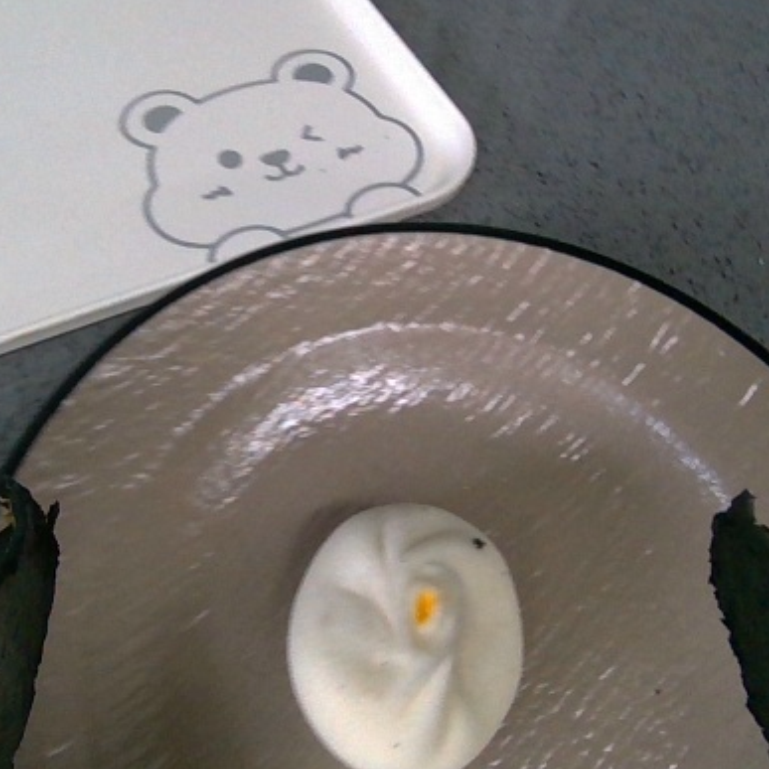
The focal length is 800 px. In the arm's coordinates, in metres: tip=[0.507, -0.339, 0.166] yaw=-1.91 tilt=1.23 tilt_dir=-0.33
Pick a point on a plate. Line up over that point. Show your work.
Plate: at (513, 382)
Spot straight below the gripper: (349, 727)
Gap right in the picture ≈ 0.048 m
Gap up in the picture ≈ 0.091 m
Picture right, in the arm's axes = (cos(yaw), sin(yaw)) = (cos(-1.91), sin(-1.91)) = (-0.333, -0.943)
Picture up, in the arm's axes = (-sin(yaw), cos(yaw)) = (0.943, -0.333)
Move = gap right × picture right + gap up × picture up = 0.048 × (-0.333, -0.943) + 0.091 × (0.943, -0.333) = (0.070, -0.076) m
Target = tip + move = (0.507, -0.339) + (0.070, -0.076) = (0.577, -0.415) m
Length of the move = √(0.070² + (-0.076)²) = 0.103 m
Lined up to begin with (within 0.02 m)? 0.103 ≥ 0.02, so no
